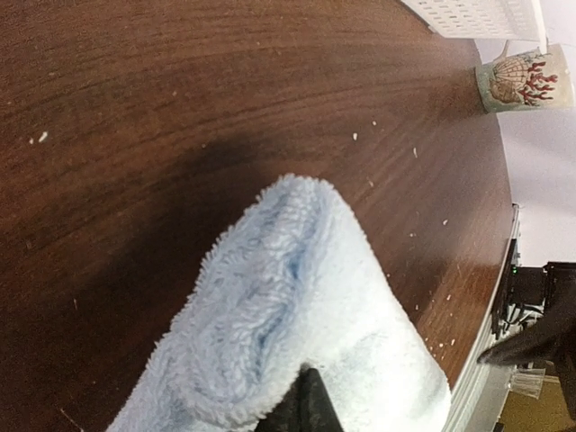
Estimate depth: pixel (293, 103).
0.118 m from the camera.
Which is nearer to us in this shot, pixel (544, 322) or pixel (415, 301)?
Looks like pixel (544, 322).
Pixel (399, 111) is how far from the camera?
Roughly 0.176 m from the viewpoint.
Tell me: pixel (384, 179) or pixel (328, 401), which is nearer the camera?
Pixel (328, 401), by the look of it.
I want to know how far pixel (295, 293) is from the camera.
About 0.074 m.
Measure how far pixel (384, 179) and pixel (399, 111) are from each other.
0.053 m
